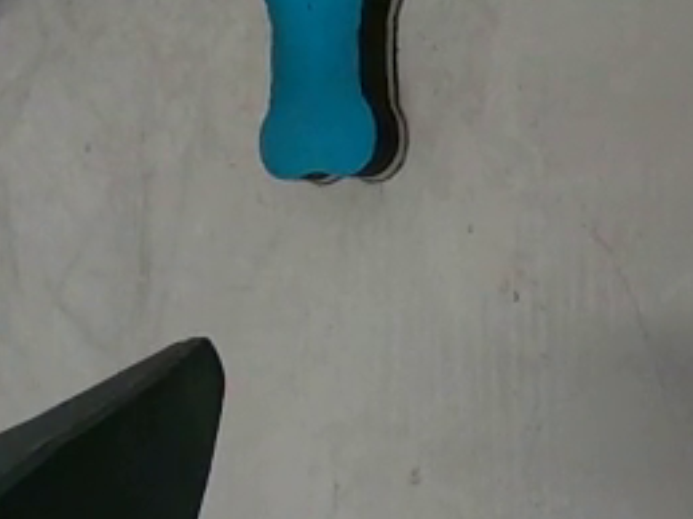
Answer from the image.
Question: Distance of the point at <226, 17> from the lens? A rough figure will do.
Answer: about 35 cm

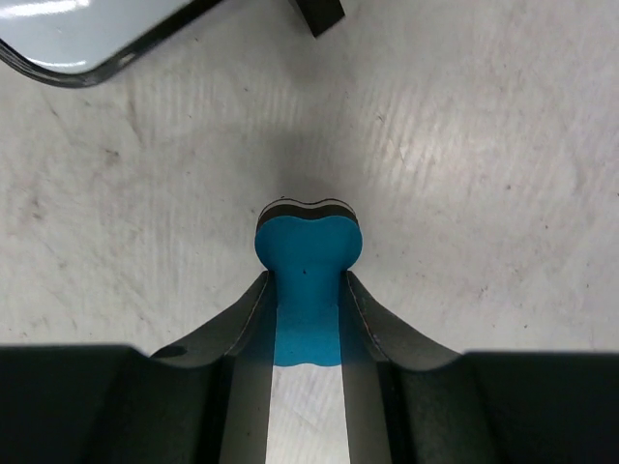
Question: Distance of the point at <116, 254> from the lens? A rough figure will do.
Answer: about 19 cm

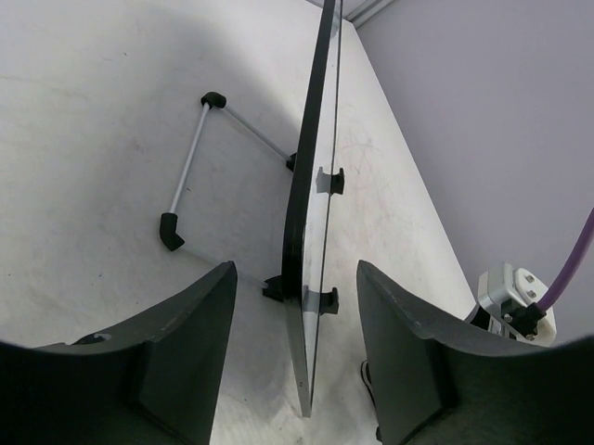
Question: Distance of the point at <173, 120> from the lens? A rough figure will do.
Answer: about 29 cm

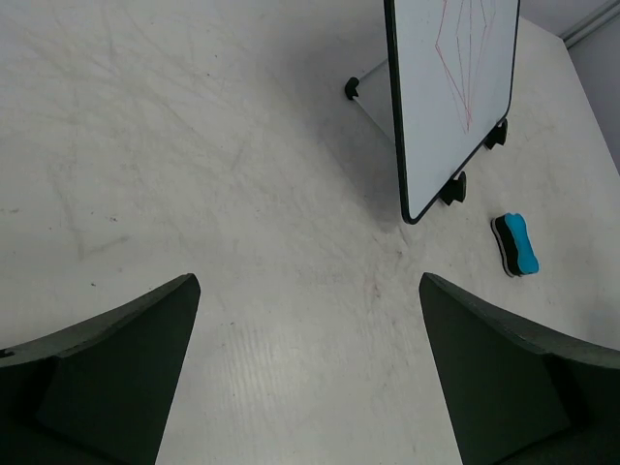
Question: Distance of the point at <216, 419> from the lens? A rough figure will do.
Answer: about 23 cm

